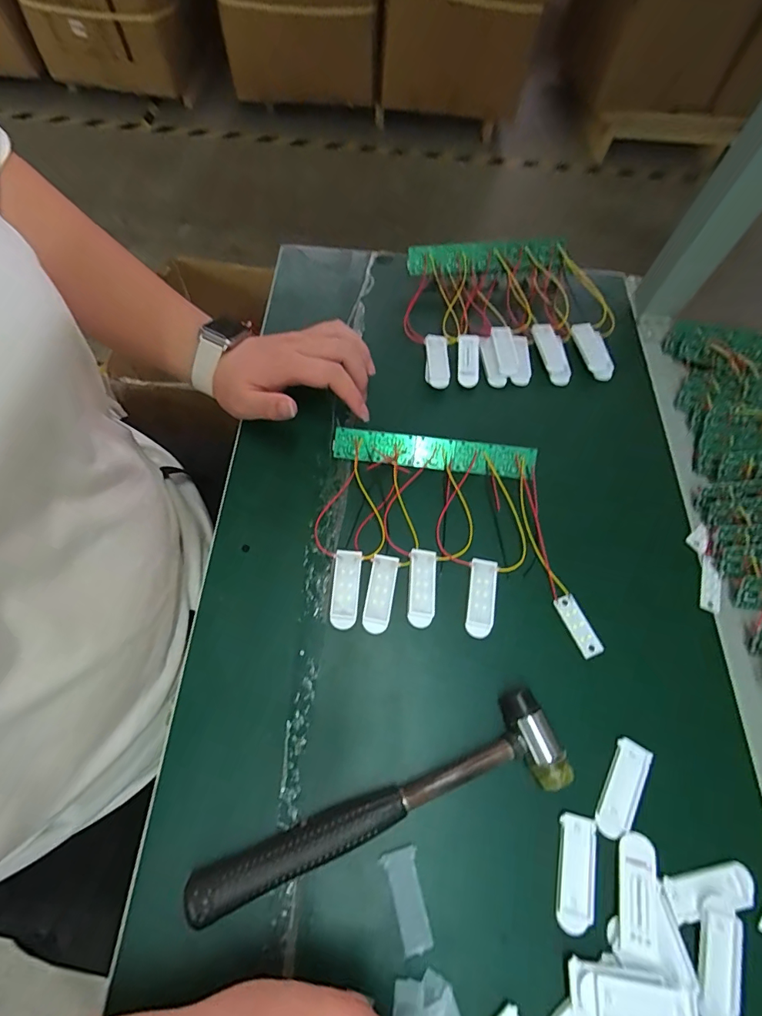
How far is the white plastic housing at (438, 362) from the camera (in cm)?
44.5
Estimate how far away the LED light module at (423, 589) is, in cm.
34.7
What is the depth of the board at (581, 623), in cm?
34.2
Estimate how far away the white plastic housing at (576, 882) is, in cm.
27.4
